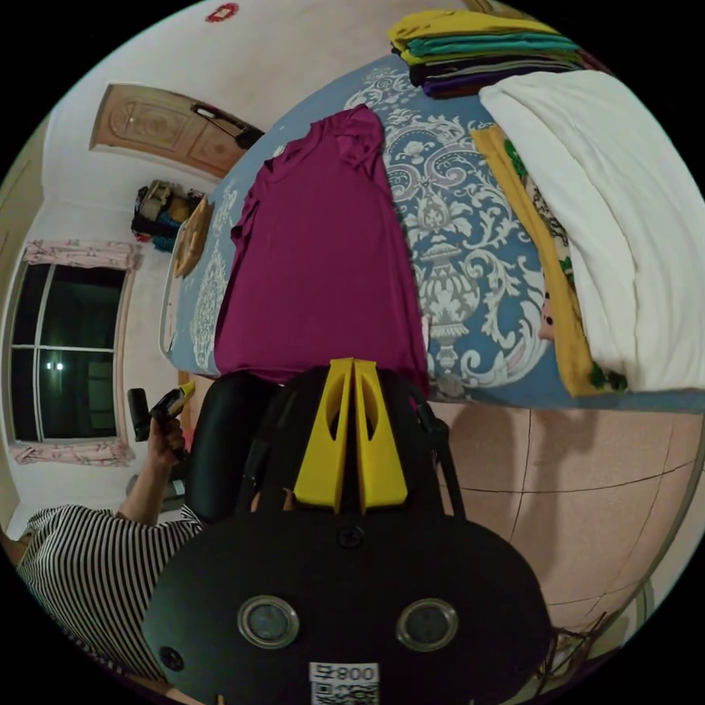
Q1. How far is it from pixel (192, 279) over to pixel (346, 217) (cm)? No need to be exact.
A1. Looks like 143 cm.

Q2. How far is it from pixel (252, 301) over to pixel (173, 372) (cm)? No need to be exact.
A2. Looks like 403 cm.

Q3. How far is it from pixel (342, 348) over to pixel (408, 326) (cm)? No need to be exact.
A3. Looks like 14 cm.

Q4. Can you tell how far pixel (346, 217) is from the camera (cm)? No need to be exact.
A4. Close to 45 cm.

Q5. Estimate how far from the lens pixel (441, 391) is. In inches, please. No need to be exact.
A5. Roughly 14 in from the viewpoint.

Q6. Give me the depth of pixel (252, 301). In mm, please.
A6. That's 665 mm.

